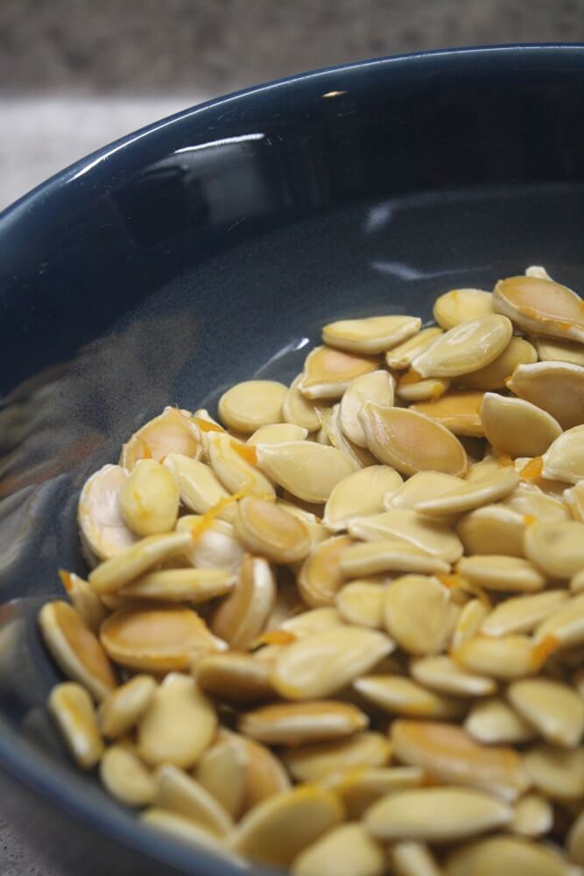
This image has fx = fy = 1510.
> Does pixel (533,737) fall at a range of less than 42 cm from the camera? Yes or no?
Yes.
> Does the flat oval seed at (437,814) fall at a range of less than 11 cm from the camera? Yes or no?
No.
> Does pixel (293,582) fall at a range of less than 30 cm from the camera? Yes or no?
Yes.
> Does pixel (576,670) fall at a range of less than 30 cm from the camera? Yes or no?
Yes.
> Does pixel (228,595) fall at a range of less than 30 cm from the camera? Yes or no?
Yes.
